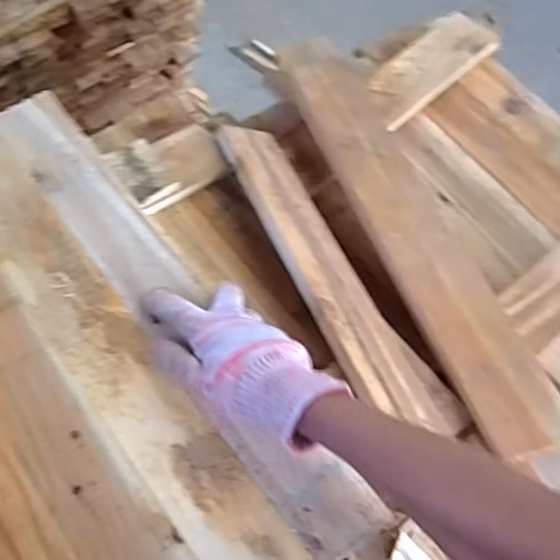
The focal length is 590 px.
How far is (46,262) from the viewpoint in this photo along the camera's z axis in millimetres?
510

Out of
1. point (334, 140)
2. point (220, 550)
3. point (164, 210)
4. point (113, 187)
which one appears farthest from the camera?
point (334, 140)

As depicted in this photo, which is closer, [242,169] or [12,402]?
[12,402]

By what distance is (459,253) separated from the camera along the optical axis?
2.182 ft

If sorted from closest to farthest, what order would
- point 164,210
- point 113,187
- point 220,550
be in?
point 220,550 → point 113,187 → point 164,210

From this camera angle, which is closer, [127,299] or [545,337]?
[127,299]

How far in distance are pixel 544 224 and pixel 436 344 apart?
0.268 meters

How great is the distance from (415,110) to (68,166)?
1.522ft

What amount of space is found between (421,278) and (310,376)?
228 mm

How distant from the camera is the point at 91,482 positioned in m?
0.428

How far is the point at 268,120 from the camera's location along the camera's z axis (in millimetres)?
788

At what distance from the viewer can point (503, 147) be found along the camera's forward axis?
839mm

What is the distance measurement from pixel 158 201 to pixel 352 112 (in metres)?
0.258

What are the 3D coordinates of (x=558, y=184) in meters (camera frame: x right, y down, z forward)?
(0.338, -0.114, 0.811)

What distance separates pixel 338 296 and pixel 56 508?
32.2 centimetres

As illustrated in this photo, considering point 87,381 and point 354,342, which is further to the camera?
point 354,342

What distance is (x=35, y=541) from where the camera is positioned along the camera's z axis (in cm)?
39.9

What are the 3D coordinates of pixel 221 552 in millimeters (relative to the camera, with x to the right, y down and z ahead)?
(-45, 205, 424)

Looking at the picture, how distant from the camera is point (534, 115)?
2.855 ft

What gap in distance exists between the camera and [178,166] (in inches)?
25.11

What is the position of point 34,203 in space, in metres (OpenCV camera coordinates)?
(-0.235, -0.072, 0.538)

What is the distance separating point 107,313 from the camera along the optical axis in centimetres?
49.8

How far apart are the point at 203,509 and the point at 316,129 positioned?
467 millimetres
